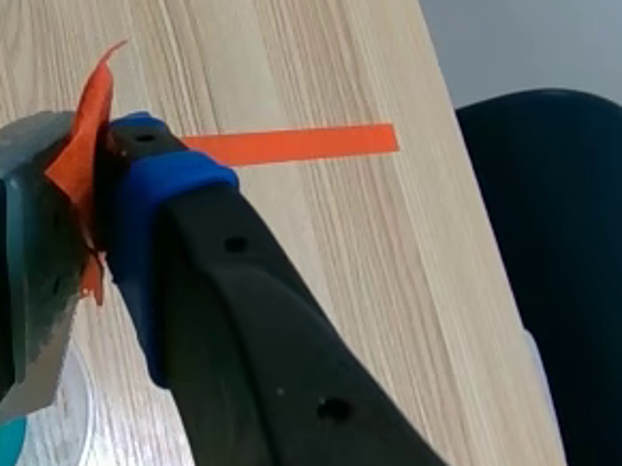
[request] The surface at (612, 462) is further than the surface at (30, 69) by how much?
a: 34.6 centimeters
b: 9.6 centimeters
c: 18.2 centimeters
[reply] c
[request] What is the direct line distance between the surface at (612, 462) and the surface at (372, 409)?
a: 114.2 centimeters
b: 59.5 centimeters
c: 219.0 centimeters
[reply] b
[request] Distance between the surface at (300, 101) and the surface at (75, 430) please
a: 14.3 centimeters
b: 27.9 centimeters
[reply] b
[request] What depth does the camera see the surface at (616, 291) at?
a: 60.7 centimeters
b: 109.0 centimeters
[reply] a
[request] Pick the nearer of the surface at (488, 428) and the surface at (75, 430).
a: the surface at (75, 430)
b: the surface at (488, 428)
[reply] a
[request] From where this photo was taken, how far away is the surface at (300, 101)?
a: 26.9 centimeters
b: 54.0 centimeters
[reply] b
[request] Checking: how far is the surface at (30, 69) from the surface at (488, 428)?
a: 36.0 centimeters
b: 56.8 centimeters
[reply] a
